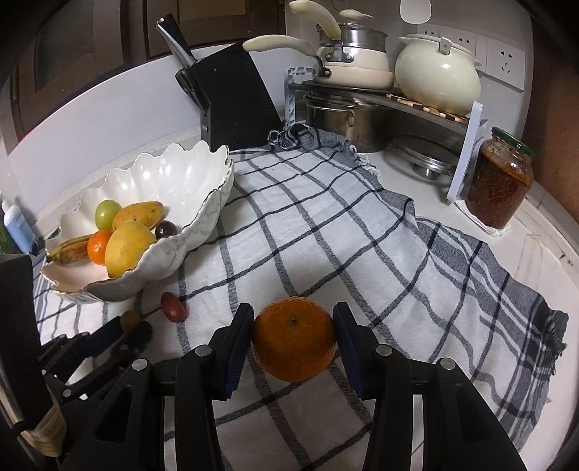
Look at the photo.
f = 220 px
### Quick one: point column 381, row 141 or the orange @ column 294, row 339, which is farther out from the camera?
point column 381, row 141

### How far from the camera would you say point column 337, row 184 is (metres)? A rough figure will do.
0.30m

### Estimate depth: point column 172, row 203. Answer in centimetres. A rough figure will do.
29cm

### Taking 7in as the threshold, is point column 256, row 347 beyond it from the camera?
no

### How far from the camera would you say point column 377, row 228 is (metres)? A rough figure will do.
0.24m

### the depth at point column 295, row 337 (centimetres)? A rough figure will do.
10cm

